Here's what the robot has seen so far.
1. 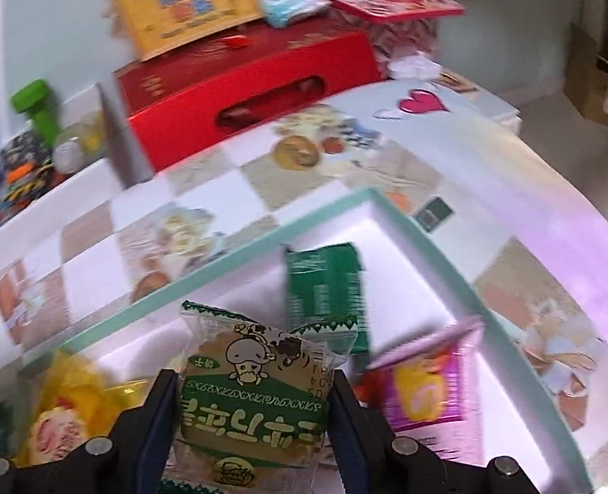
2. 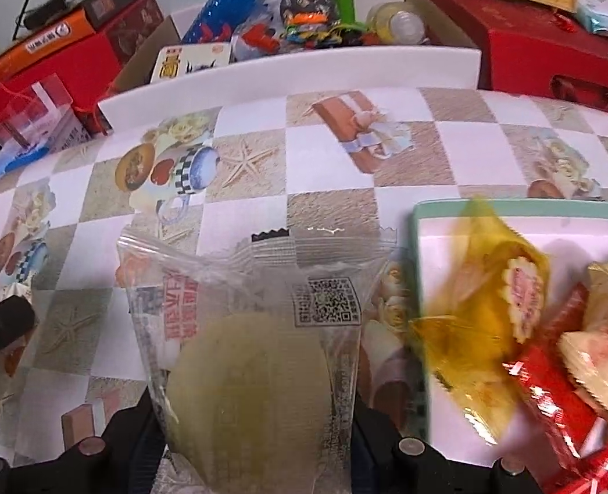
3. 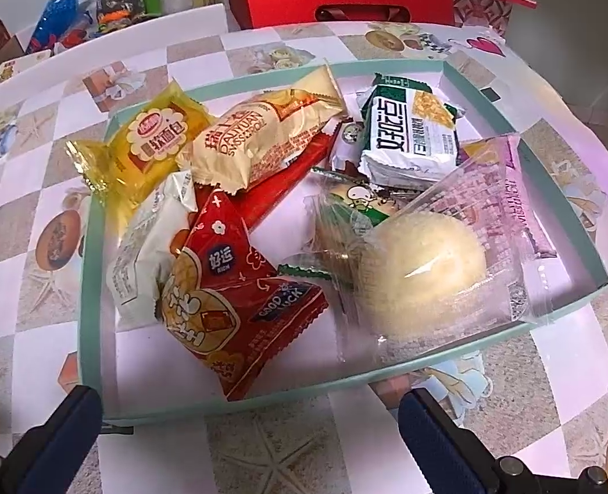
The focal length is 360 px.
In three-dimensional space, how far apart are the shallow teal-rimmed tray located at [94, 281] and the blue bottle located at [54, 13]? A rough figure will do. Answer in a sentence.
That's roughly 0.59 metres.
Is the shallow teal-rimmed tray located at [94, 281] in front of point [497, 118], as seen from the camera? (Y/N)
Y
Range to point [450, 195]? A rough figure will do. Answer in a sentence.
Point [450, 195] sits about 0.16 metres away.
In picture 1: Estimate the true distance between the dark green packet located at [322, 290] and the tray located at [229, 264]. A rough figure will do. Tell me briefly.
Roughly 0.07 metres in a straight line.
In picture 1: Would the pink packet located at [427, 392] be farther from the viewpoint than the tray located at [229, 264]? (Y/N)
N
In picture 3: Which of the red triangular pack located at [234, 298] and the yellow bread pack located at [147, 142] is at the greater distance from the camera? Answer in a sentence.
The more distant is the yellow bread pack.
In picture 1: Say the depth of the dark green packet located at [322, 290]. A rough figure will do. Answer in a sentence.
It's about 0.20 metres away.
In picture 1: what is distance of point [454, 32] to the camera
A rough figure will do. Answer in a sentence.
It's 0.81 metres away.
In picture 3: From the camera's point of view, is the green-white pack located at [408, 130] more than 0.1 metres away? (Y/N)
Y
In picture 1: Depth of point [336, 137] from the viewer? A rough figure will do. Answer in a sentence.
Its depth is about 0.32 metres.
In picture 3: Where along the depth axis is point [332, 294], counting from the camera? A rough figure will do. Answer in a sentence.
It's 0.19 metres away.
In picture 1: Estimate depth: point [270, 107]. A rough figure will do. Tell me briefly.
Approximately 0.42 metres.
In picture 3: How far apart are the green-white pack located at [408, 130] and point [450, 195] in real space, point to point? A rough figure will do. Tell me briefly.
approx 0.04 metres
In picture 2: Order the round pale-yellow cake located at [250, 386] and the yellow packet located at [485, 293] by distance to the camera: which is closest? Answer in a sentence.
It's the round pale-yellow cake.
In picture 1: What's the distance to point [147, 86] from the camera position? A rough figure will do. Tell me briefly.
Roughly 0.41 metres from the viewpoint.
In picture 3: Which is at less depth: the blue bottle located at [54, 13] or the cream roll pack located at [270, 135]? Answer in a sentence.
It looks like the cream roll pack is nearer.
